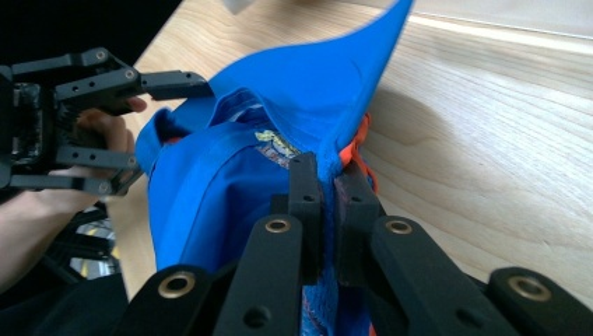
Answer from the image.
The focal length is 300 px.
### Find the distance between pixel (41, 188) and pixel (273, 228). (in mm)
175 mm

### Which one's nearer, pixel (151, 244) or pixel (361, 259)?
pixel (361, 259)

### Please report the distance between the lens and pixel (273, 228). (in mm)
74 mm

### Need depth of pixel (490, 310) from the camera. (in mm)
49 mm

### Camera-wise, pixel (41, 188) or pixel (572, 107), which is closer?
pixel (572, 107)

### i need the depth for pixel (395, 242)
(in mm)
67 mm

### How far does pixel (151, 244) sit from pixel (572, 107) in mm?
327 mm

